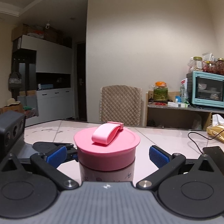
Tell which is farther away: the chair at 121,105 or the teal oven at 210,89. chair
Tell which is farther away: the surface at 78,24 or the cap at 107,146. surface at 78,24
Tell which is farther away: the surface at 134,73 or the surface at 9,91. surface at 9,91
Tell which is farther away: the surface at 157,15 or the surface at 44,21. surface at 44,21
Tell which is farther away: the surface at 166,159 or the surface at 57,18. surface at 57,18
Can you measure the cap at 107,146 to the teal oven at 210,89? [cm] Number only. 116
